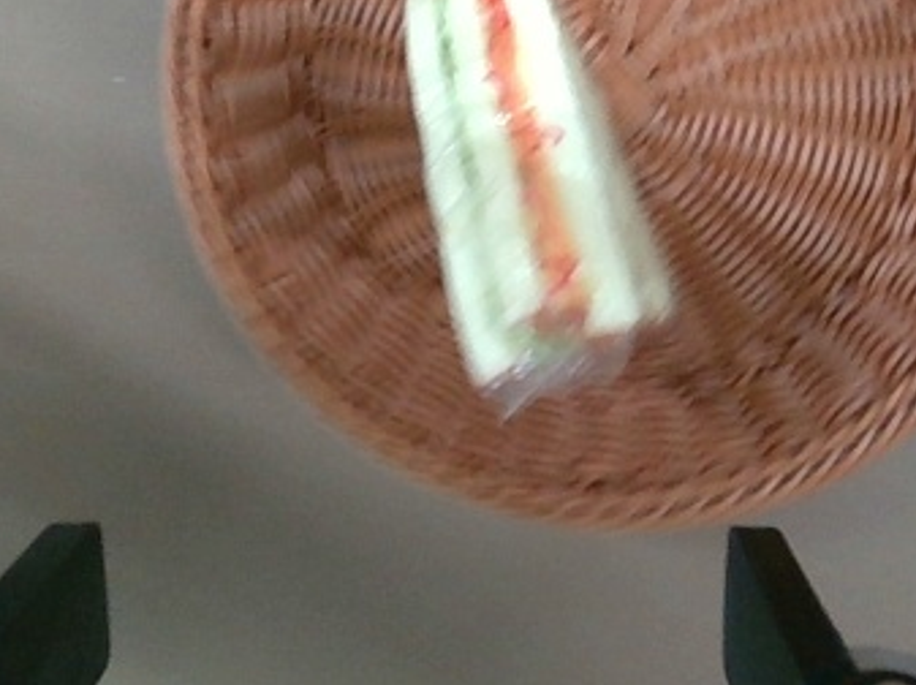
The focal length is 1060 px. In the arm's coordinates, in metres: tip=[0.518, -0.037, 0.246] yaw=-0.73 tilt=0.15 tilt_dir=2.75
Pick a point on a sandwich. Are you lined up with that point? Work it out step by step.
Sandwich: pixel (525, 180)
Going straight down, the gripper lands at: (520, 302)
Gap right in the picture ≈ -0.001 m
Gap up in the picture ≈ 0.029 m
Picture right, in the arm's axes = (cos(yaw), sin(yaw)) = (cos(-0.73), sin(-0.73)) = (0.745, -0.667)
Picture up, in the arm's axes = (-sin(yaw), cos(yaw)) = (0.667, 0.745)
Move = gap right * picture right + gap up * picture up = -0.001 * (0.745, -0.667) + 0.029 * (0.667, 0.745) = (0.019, 0.022) m
Goal = tip + move = (0.518, -0.037) + (0.019, 0.022) = (0.537, -0.015) m
Length of the move = sqrt(0.019^2 + 0.022^2) = 0.029 m
Lined up (within 0.02 m)? 0.029 >= 0.02, so no
